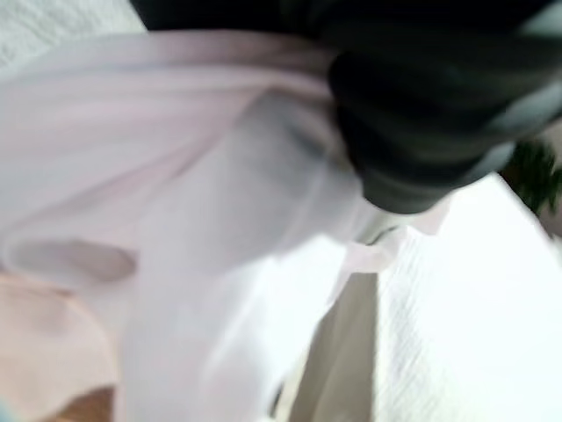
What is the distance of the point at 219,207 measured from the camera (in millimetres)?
89

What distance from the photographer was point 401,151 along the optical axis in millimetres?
63

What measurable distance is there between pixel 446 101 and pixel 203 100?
0.062 metres

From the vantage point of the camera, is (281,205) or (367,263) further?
(367,263)

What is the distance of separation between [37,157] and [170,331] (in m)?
0.077

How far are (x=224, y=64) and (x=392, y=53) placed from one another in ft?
0.142

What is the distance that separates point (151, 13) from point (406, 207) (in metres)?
0.088

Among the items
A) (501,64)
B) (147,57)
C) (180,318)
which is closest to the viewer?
(501,64)

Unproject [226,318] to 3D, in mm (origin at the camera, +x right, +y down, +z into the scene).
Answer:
(-21, 32, 96)

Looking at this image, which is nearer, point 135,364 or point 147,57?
point 147,57

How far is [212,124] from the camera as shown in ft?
0.268

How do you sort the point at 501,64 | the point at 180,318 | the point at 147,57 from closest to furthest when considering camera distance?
the point at 501,64
the point at 147,57
the point at 180,318

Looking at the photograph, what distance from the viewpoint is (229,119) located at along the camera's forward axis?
8.0 centimetres

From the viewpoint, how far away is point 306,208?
0.089m

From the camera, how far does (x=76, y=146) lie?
89mm

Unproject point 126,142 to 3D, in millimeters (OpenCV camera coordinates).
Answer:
(-51, -27, 87)

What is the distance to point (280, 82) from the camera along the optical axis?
0.238 ft

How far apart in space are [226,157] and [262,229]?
0.083 feet

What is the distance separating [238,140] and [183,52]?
2.6 cm

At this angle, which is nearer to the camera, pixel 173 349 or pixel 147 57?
pixel 147 57

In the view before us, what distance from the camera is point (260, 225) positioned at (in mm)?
90

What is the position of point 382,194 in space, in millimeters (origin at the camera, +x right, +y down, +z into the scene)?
(27, -9, 77)

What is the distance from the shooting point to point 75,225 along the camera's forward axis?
0.100m
